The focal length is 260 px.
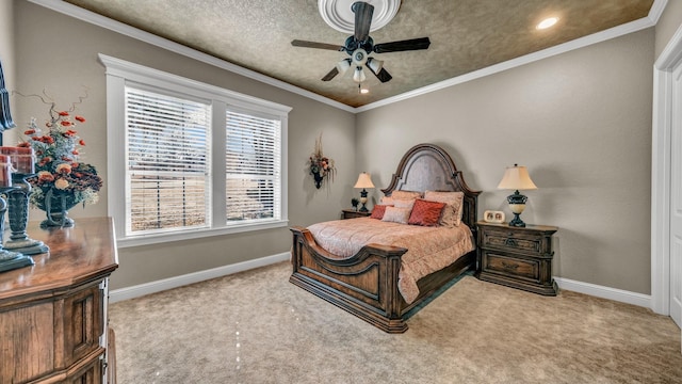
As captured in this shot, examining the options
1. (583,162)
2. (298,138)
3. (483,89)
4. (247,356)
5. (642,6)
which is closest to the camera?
(247,356)

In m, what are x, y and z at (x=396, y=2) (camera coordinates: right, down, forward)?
(0.50, -1.69, 2.30)

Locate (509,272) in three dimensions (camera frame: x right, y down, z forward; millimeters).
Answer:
(2092, 996, 3180)

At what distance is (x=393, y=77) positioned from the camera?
3916 millimetres

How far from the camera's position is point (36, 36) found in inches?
91.3

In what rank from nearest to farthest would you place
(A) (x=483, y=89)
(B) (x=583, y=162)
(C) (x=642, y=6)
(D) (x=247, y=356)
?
(D) (x=247, y=356), (C) (x=642, y=6), (B) (x=583, y=162), (A) (x=483, y=89)

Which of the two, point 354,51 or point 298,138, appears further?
point 298,138

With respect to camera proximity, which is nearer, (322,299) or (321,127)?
(322,299)

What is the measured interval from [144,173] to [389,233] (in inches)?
112

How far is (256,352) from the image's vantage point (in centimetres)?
193

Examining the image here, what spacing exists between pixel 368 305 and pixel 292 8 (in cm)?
292

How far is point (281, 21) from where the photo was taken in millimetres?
2645

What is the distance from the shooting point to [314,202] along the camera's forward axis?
475 cm

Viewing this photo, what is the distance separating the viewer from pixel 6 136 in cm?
204

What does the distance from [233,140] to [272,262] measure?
1.94m

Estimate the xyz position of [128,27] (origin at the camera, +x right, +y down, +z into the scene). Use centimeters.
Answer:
(-226, -175, 273)

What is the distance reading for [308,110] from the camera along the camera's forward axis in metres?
4.58

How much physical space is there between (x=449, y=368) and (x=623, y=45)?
373 cm

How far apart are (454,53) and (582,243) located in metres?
2.74

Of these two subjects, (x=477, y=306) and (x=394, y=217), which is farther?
(x=394, y=217)

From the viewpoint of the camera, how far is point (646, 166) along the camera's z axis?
8.71 feet

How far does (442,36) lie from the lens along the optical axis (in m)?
2.89

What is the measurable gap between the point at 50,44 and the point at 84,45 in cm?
24
